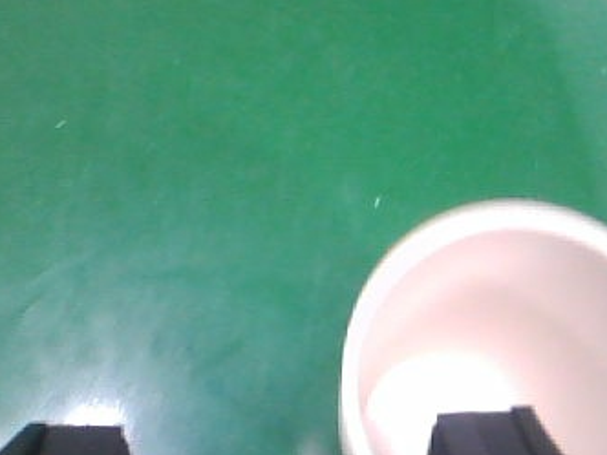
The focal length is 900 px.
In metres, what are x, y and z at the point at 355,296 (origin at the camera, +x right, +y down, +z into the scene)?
(0.018, 0.024, 0.307)

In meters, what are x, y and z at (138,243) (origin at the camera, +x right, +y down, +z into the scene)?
(-0.057, 0.006, 0.310)

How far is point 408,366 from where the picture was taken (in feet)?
0.962

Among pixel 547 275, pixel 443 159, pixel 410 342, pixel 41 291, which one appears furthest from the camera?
pixel 443 159

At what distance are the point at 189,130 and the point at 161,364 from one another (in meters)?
0.085

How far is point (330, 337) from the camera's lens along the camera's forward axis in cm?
30.2

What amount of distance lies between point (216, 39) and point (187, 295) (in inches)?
3.88

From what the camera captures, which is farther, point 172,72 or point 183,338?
point 172,72

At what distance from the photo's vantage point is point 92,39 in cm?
33.5

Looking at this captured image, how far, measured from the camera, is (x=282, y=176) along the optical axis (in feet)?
1.050

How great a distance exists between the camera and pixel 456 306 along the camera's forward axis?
0.254 meters

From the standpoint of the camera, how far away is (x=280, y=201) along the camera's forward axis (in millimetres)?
317

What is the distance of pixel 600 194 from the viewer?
12.64 inches

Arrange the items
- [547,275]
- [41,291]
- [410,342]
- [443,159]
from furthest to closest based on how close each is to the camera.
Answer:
[443,159]
[41,291]
[410,342]
[547,275]

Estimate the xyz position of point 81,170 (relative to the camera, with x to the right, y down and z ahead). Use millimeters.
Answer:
(-78, -20, 318)

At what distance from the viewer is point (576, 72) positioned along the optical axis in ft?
1.105

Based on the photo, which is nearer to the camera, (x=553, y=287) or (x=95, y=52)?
(x=553, y=287)

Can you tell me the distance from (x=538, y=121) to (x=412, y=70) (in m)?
0.049

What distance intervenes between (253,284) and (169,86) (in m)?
0.081

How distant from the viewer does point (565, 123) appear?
330mm

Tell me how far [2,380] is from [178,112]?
0.365 feet

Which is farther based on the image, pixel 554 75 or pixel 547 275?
pixel 554 75

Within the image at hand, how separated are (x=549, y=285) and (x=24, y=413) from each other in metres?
0.170
